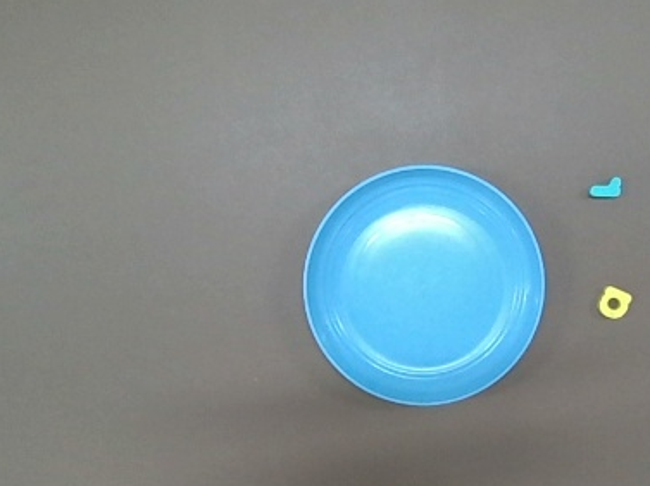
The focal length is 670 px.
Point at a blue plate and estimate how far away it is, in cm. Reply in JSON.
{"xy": [423, 273], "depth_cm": 56.3}
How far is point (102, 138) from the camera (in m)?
0.549
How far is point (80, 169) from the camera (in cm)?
55.3
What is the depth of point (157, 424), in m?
0.586
